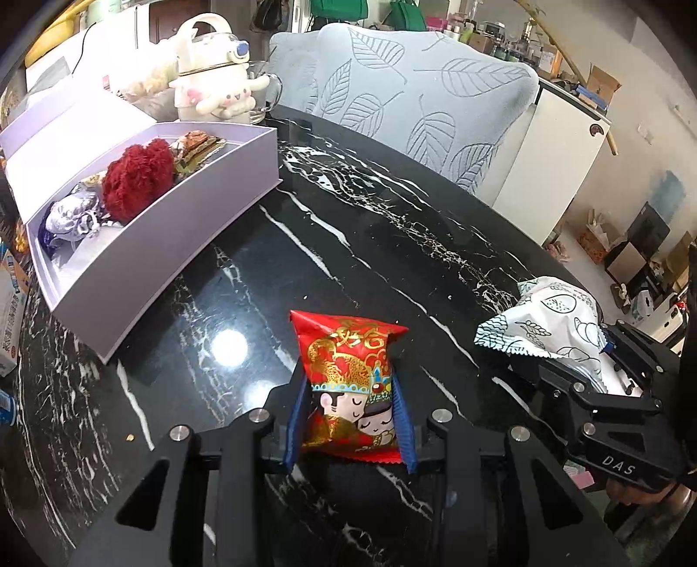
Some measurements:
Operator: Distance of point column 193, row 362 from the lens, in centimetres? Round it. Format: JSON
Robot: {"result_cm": 13}
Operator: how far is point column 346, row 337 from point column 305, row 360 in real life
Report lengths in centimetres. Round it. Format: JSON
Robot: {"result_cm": 2}
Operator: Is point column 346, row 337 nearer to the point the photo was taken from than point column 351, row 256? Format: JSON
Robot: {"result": true}
